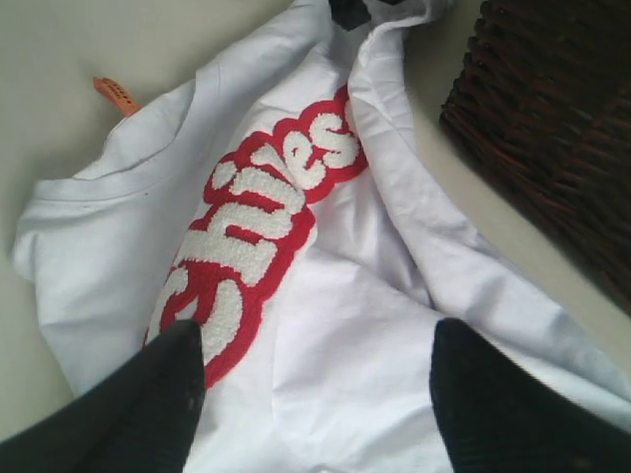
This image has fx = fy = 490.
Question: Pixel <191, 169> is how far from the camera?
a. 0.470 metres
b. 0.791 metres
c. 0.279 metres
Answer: c

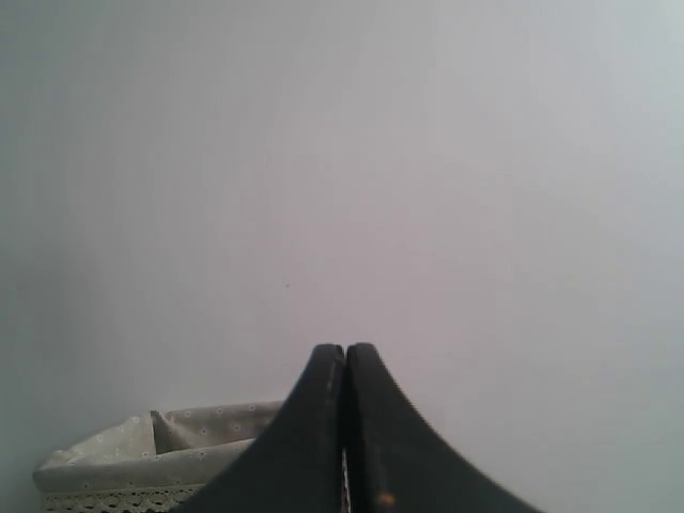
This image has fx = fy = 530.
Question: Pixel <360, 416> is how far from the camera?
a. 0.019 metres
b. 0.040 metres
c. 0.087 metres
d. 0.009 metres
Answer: c

